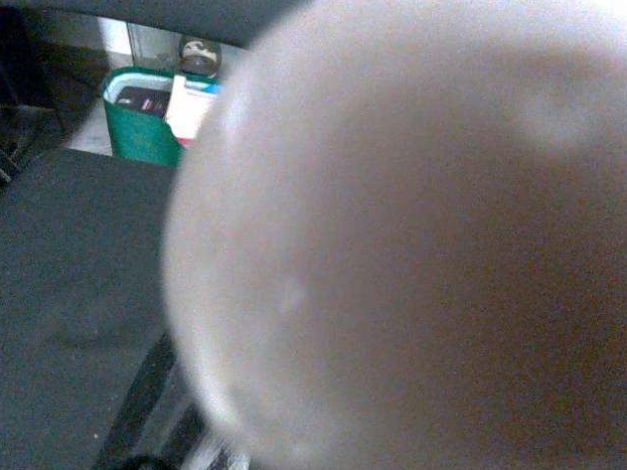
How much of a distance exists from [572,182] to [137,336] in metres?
0.351

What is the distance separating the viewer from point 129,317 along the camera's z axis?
0.363 meters

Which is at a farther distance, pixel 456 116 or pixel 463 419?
pixel 456 116

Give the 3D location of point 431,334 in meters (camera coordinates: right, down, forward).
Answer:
(0.024, 0.020, 0.080)

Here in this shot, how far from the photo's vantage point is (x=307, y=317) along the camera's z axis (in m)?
0.084

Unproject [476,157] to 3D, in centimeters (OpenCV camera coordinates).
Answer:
(3.8, -1.8, 9.2)

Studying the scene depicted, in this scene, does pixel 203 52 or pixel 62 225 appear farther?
pixel 203 52

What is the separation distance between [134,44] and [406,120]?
3.325 feet

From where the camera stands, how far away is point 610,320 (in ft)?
0.273

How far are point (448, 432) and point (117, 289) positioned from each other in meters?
0.371

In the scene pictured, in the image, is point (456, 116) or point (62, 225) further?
point (62, 225)

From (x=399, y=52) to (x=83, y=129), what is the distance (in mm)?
1155

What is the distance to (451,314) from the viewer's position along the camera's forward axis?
0.266 ft

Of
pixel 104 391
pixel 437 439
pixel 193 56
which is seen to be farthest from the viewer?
pixel 193 56

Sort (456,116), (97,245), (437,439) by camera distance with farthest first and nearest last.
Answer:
(97,245), (456,116), (437,439)

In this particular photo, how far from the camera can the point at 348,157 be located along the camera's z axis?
9.2 centimetres

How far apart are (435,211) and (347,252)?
0.022 m

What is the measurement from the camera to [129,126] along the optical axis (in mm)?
800

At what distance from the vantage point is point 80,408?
1.003 ft

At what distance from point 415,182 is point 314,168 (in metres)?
0.023

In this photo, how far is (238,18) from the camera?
1.083ft

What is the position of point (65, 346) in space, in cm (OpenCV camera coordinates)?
(-20.7, 9.3, 33.5)

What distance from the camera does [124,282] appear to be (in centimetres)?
38.6
